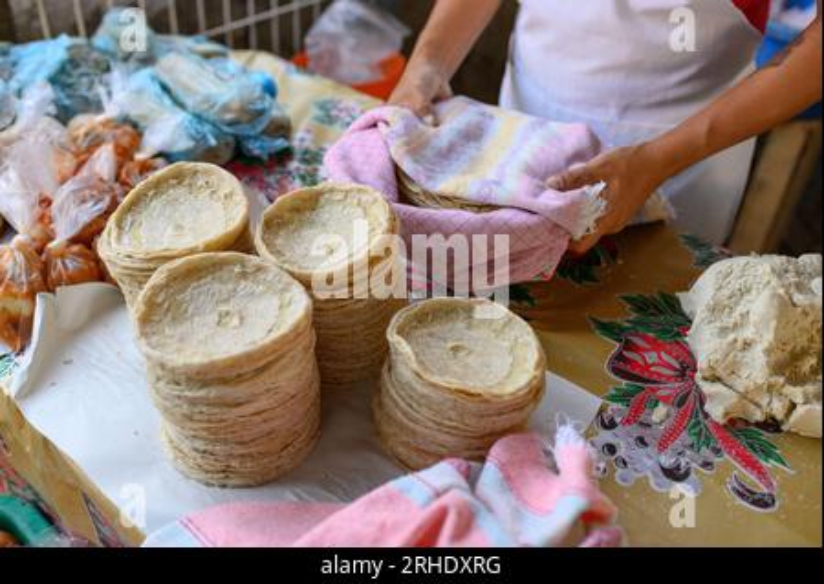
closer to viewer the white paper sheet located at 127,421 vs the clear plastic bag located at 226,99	white paper sheet
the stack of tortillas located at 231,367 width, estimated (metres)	0.123
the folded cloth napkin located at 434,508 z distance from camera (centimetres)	87.0
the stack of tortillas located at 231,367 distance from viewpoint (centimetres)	88.2
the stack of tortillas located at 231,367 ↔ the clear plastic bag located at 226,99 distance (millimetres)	490
